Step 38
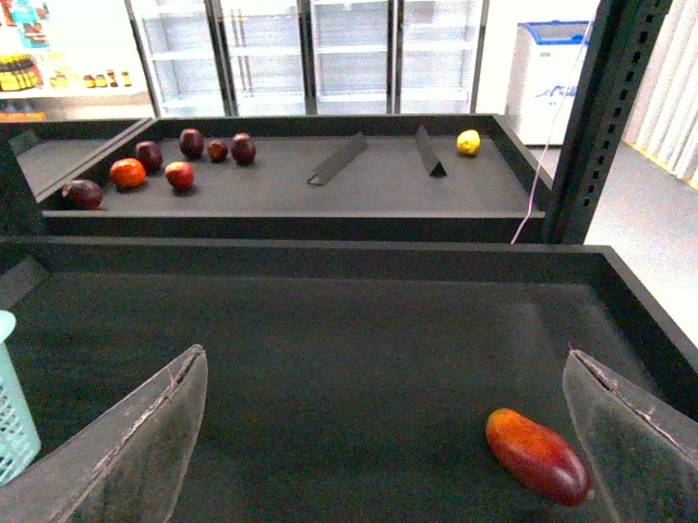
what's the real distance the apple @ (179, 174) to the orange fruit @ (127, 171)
161mm
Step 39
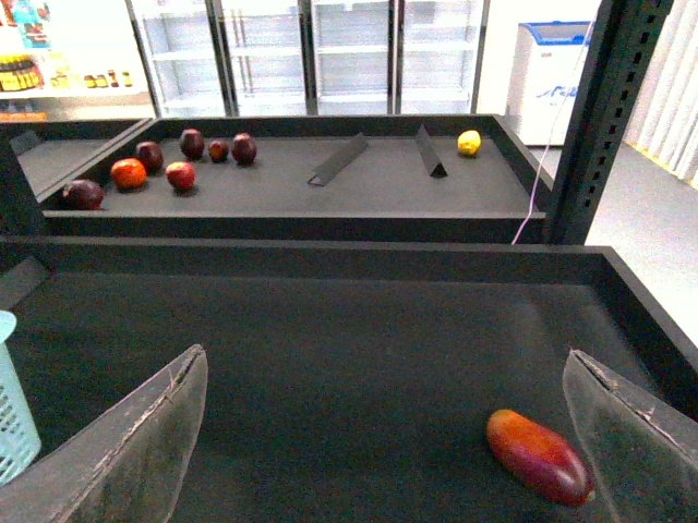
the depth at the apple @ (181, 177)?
1153mm
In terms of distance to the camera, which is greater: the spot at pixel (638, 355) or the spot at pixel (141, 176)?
the spot at pixel (141, 176)
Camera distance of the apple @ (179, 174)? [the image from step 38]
1154mm
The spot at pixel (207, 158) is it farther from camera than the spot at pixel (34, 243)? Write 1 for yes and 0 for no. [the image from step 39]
1
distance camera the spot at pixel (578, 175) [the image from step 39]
712mm
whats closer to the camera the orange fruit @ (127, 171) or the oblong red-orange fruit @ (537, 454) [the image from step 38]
the oblong red-orange fruit
